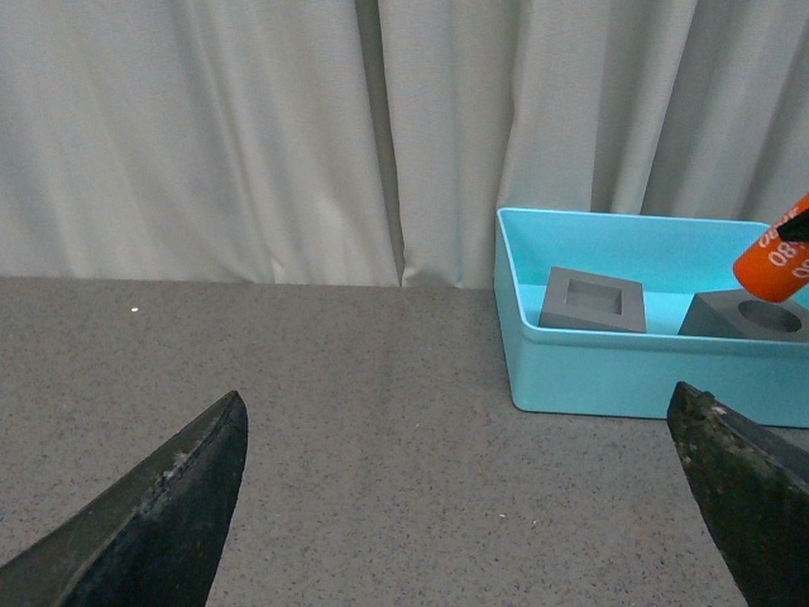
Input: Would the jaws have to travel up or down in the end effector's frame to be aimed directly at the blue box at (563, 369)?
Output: Down.
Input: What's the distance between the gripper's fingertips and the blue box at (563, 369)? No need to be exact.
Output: 0.35 m.
